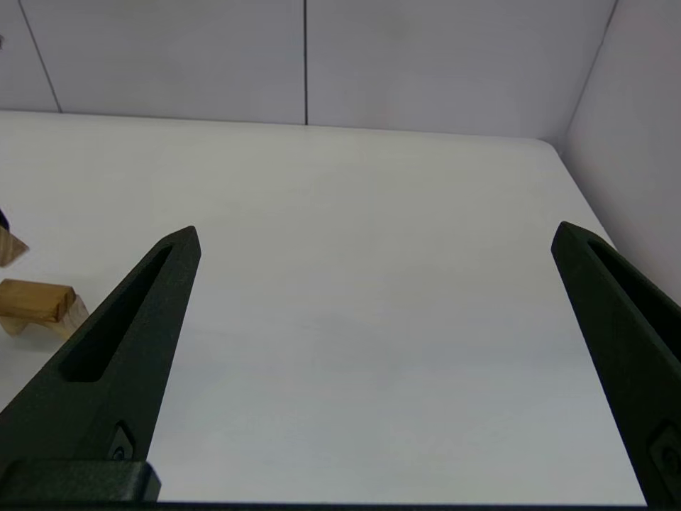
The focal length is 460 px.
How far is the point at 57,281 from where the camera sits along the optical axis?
0.430 meters

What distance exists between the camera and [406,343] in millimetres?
384

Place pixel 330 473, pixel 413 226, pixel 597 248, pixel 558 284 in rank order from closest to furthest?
pixel 597 248
pixel 330 473
pixel 558 284
pixel 413 226

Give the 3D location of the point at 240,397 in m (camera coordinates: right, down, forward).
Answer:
(-0.074, 0.106, 0.339)

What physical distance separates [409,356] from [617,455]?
0.156 metres

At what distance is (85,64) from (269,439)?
24.88 inches

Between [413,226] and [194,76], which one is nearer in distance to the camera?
[413,226]

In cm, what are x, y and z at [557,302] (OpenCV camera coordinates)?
(20.1, 4.4, 42.7)

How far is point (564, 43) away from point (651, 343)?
0.652m

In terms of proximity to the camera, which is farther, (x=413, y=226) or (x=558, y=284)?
(x=413, y=226)

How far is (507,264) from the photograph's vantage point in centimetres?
46.9

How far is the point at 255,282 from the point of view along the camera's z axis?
438 mm

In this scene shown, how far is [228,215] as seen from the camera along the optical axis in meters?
0.525

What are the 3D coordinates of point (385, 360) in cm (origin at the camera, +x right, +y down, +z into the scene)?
(3.6, 8.5, 36.9)

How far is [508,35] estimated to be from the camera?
61.0 cm

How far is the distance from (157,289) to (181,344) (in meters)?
0.300

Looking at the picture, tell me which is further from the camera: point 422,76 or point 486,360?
point 422,76

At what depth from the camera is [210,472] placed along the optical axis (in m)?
0.295

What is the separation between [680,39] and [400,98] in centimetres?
32.8

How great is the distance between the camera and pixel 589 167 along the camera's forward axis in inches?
24.41

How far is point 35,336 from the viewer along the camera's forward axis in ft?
1.239

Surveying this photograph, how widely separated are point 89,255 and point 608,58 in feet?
2.173

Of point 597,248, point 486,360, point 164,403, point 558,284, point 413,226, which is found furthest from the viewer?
point 413,226
